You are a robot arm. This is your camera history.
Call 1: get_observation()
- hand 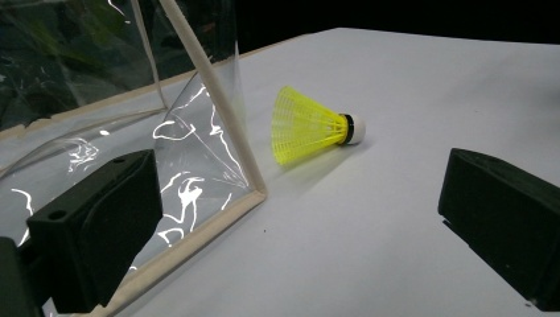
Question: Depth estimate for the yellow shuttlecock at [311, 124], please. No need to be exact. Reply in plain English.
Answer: Somewhere near 9in.

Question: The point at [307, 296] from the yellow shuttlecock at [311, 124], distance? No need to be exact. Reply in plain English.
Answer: Roughly 5in in a straight line.

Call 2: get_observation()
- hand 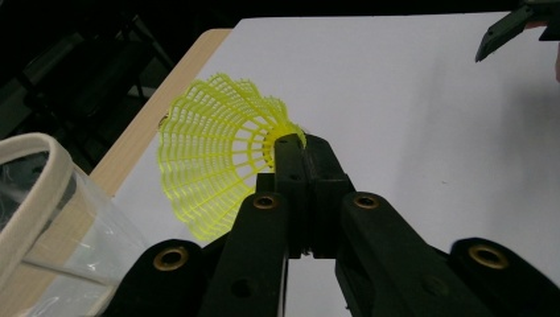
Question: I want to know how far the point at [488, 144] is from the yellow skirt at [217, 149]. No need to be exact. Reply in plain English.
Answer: My estimate is 11in.

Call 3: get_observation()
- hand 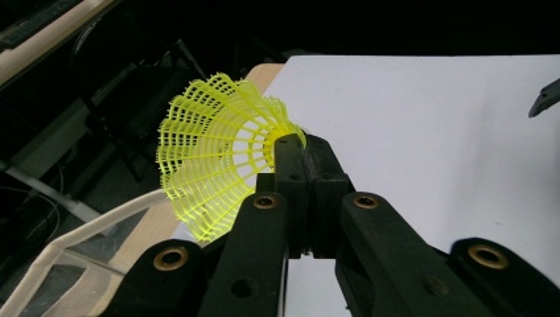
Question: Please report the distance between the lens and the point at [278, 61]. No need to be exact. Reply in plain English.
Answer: 58in, roughly.

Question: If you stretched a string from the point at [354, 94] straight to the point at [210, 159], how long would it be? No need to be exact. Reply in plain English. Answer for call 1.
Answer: Roughly 8in.

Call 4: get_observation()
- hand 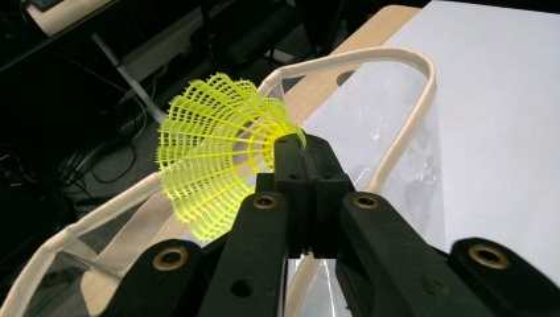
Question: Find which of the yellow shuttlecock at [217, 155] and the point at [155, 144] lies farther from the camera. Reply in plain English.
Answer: The point at [155, 144] is further.

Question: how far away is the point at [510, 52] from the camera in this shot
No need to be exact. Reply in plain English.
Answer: 17in.

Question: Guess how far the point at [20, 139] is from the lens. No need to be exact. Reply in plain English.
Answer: Close to 53in.

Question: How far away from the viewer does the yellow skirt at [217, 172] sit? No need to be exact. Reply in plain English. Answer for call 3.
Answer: I'd estimate 6in.

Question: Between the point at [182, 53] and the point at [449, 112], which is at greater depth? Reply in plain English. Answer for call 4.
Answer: The farther one is the point at [182, 53].

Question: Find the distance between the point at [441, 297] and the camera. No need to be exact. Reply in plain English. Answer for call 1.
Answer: Maybe 6in.

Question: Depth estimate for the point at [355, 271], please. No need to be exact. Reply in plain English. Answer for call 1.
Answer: 6in or so.

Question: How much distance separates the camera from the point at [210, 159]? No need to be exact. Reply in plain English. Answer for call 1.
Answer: It's 10in away.

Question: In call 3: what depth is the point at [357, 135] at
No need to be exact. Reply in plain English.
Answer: Maybe 17in.

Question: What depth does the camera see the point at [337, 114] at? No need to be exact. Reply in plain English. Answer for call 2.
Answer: The point at [337, 114] sits about 14in away.

